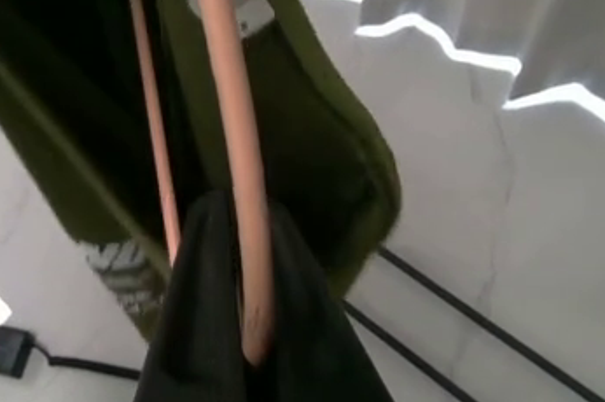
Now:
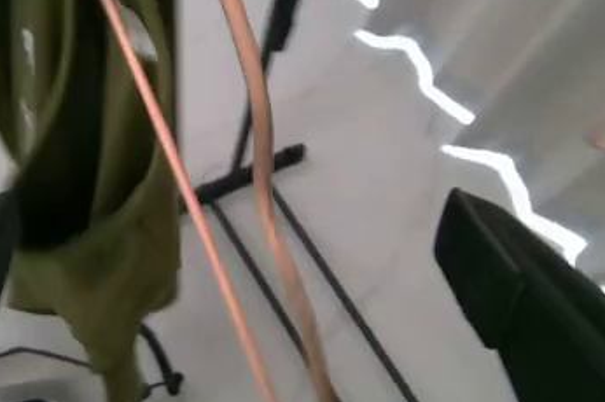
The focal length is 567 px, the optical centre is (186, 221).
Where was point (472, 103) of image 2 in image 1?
[512, 49]
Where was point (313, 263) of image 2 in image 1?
[412, 280]
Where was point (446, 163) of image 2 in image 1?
[511, 121]
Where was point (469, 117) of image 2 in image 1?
[516, 63]
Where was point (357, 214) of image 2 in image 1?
[437, 210]
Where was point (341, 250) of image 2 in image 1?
[437, 256]
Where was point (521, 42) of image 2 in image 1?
out of view
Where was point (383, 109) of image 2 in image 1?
[418, 92]
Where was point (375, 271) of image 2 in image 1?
[482, 265]
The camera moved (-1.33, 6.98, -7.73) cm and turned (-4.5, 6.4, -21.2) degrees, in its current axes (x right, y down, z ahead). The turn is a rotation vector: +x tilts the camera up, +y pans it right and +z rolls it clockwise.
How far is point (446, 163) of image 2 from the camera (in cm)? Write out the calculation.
In image 1: (511, 121)
Lens distortion: small
With the camera's turn undone = (511, 121) rotated by (4.5, -6.4, 21.2) degrees = (456, 190)
Parallax in y = 190 − 163 = 27 px
Pixels from centre = 190 − 221 = -31 px
Depth = (focal length × move down − pixels from centre × move ahead) / parallax = (567 × 6.98 − (-31) × (-7.73)) / 27 = (3957.66 − 239.63) / 27 = 3718.03 / 27 = 137.7 cm
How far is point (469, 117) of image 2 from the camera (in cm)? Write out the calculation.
In image 1: (516, 63)
Lens distortion: small
With the camera's turn undone = (516, 63) rotated by (4.5, -6.4, 21.2) degrees = (482, 141)
Parallax in y = 141 − 117 = 24 px
Pixels from centre = 141 − 221 = -80 px
Depth = (focal length × move down − pixels from centre × move ahead) / parallax = (567 × 6.98 − (-80) × (-7.73)) / 24 = (3957.66 − 618.4) / 24 = 3339.26 / 24 = 139.1 cm
